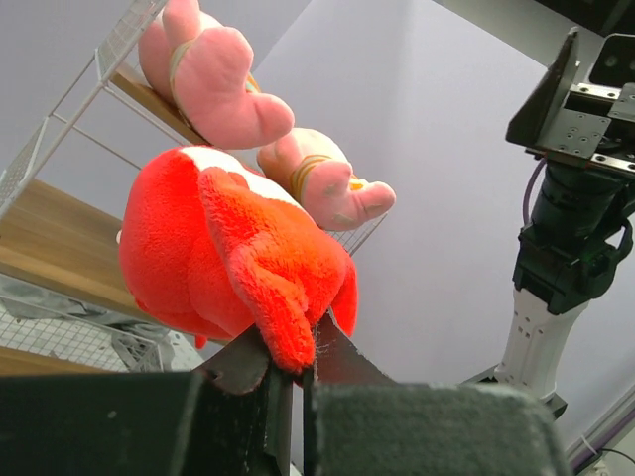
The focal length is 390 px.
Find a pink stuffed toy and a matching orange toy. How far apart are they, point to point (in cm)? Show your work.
Pink stuffed toy: at (194, 59), depth: about 27.5 cm
Matching orange toy: at (219, 232), depth: about 10.2 cm
Offset across the image: about 14.3 cm
Depth offset = 27.5 - 10.2 = 17.3 cm
Total distance = sqrt(offset across the image^2 + depth offset^2) = sqrt(14.3^2 + 17.3^2) = 22.4 cm
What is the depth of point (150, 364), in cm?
68.1
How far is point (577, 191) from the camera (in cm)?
31.4
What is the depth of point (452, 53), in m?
0.814
